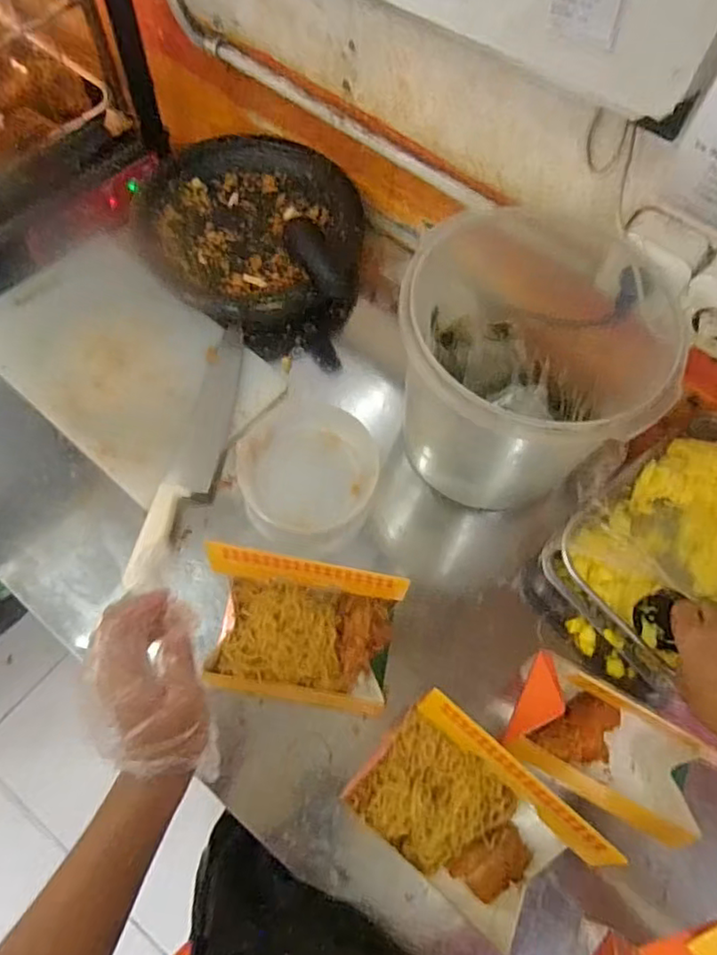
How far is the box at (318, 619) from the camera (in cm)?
57.4
